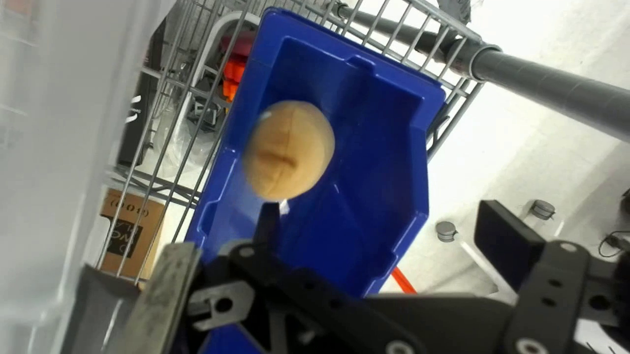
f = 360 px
Point x=401, y=246 lies at roughly 24.9 cm from the camera.
The blue tray at x=355, y=98 lies at roughly 31.2 cm from the camera.
Point x=209, y=218 lies at roughly 24.4 cm from the camera.
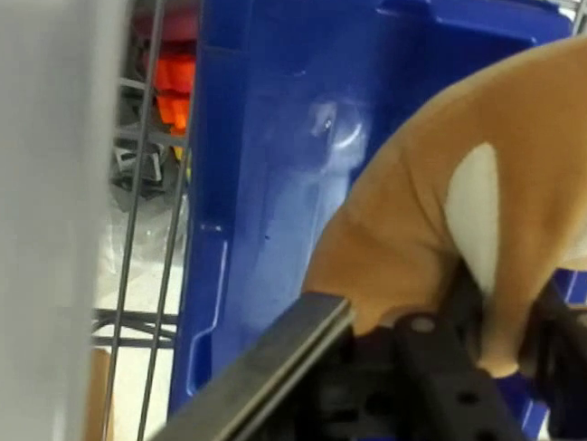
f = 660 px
The blue tray at x=272, y=128 lies at roughly 24.3 cm from the camera.
Point x=585, y=71 lies at roughly 13.6 cm from the camera.
Point x=537, y=91 lies at roughly 13.9 cm from the camera.
